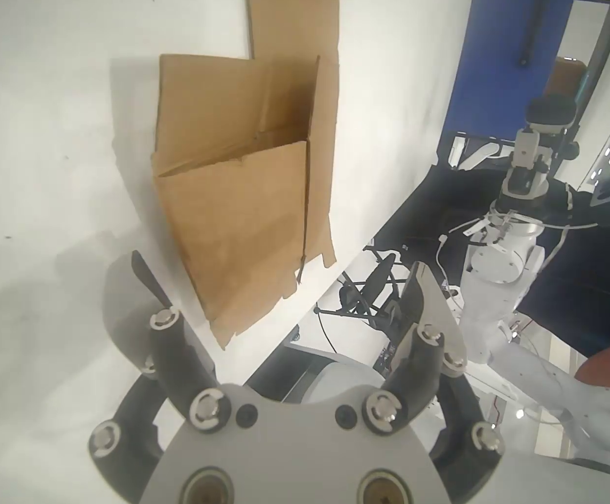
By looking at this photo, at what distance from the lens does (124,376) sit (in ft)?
0.419

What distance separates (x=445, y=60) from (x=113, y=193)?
481 mm

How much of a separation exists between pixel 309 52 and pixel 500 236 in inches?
15.59

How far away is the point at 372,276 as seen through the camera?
5.779 ft

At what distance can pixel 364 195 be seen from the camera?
11.88 inches

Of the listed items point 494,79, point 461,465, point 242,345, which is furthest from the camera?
point 494,79

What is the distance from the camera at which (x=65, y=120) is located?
2.85 inches

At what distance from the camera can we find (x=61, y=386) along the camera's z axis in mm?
101

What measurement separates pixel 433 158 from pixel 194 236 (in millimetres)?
576

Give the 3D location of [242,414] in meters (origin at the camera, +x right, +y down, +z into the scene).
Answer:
(-0.016, 0.041, 0.058)

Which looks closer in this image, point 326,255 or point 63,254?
point 63,254

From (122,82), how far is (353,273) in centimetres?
244.1

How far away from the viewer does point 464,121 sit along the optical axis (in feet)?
1.595

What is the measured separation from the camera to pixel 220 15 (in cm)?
9.7

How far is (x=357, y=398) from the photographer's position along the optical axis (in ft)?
0.200

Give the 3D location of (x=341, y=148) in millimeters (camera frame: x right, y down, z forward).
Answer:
(33, -96, 217)

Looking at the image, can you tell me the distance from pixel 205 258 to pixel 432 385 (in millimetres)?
105

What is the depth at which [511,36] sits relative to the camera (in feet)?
1.212

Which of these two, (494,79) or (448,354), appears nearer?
(448,354)

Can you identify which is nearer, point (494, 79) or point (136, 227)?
point (136, 227)

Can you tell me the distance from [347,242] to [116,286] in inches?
10.61

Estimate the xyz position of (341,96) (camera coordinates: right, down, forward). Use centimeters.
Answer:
(3.0, -12.6, 18.7)

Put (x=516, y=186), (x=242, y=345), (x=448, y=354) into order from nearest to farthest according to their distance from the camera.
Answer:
(x=448, y=354), (x=242, y=345), (x=516, y=186)
